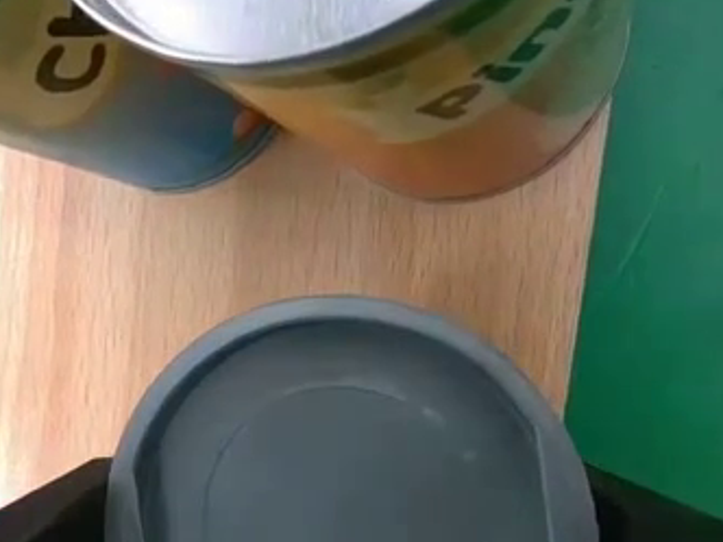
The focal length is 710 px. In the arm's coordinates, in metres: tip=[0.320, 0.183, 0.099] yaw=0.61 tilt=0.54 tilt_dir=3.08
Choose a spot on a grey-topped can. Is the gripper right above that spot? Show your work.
Grey-topped can: at (351, 521)
Where the gripper would land: (339, 488)
Gap right in the picture ≈ 0.006 m
Gap up in the picture ≈ -0.002 m
Picture right, in the arm's axes = (cos(yaw), sin(yaw)) = (cos(0.61), sin(0.61)) = (0.820, 0.573)
Picture up, in the arm's axes = (-sin(yaw), cos(yaw)) = (-0.573, 0.820)
Move = gap right · picture right + gap up · picture up = 0.006 · (0.820, 0.573) + (-0.002) · (-0.573, 0.820) = (0.006, 0.002) m
New position = tip + move = (0.320, 0.183) + (0.006, 0.002) = (0.326, 0.185) m
Distance to move = √(0.006² + 0.002²) = 0.006 m
Lined up (within 0.02 m)? 0.006 < 0.02, so yes
